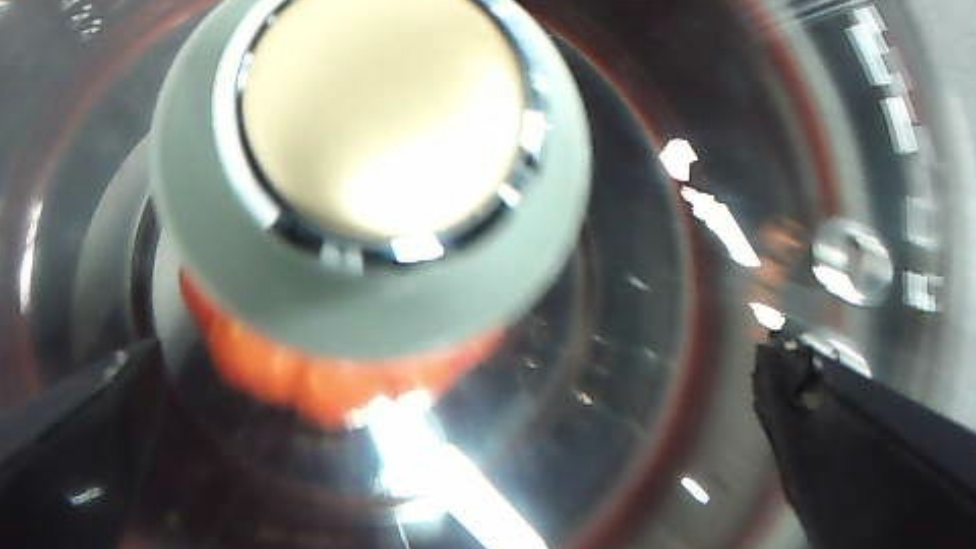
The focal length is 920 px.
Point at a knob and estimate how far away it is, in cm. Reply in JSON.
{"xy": [373, 149], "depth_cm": 13.2}
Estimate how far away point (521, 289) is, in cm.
15.0
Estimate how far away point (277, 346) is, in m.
0.148
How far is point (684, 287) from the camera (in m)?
0.253
